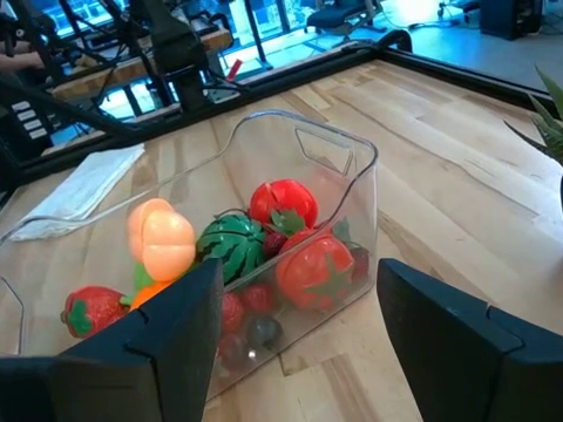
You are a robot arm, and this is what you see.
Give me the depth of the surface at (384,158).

43.9 cm.

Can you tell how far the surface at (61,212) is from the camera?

52.4 cm.

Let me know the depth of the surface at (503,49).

310.8 cm.

